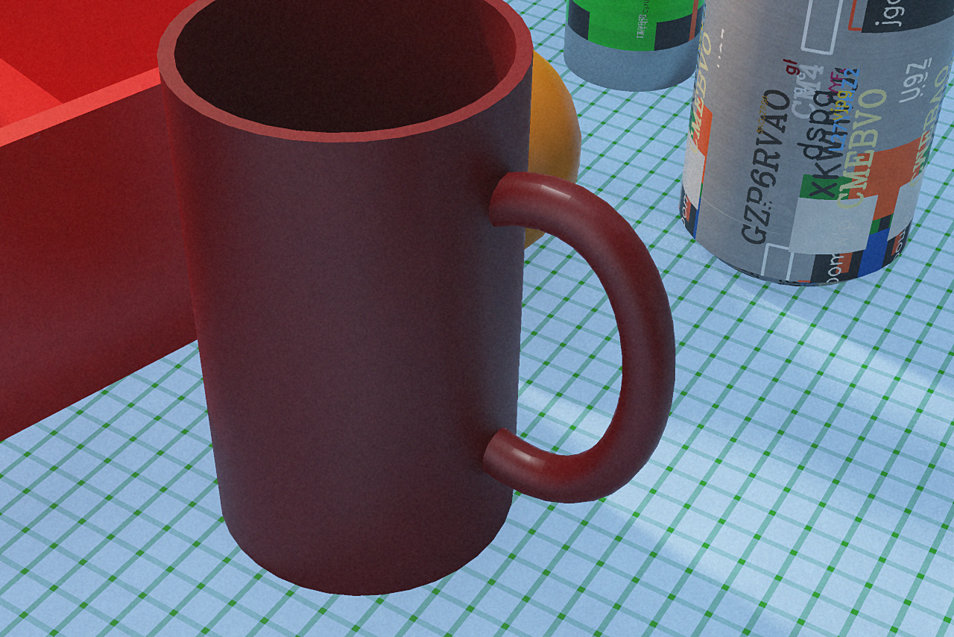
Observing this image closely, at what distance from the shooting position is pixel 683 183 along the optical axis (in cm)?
39.7

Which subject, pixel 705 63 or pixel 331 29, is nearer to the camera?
pixel 331 29

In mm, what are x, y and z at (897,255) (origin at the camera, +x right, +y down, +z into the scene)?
(115, -17, 387)

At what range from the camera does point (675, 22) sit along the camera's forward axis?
0.45 metres

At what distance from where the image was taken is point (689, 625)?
11.62 inches

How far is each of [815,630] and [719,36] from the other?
0.15 metres

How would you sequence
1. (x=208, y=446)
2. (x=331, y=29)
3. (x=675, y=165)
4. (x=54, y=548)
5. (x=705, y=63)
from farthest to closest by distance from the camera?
(x=675, y=165) → (x=705, y=63) → (x=208, y=446) → (x=54, y=548) → (x=331, y=29)

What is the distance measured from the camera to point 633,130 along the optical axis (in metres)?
0.45

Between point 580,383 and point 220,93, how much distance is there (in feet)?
0.40

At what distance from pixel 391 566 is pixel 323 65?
105 millimetres

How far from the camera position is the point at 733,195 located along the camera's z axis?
1.219 ft

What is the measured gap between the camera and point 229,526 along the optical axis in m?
0.31

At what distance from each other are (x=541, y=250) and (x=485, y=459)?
118mm

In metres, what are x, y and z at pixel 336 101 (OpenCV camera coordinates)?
(-0.030, -0.046, 0.298)

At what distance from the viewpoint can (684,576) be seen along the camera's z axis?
0.31 m

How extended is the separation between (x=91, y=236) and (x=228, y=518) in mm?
73

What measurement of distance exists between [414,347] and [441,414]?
20 millimetres

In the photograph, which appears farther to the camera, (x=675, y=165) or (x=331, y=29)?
(x=675, y=165)

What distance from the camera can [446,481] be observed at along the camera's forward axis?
0.29 meters

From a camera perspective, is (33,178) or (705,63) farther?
(705,63)

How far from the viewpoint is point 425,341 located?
0.26 meters

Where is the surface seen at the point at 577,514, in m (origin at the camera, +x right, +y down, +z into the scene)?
(0.023, 0.044, 0.319)

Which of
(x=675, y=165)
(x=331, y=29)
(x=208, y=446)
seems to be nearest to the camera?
(x=331, y=29)
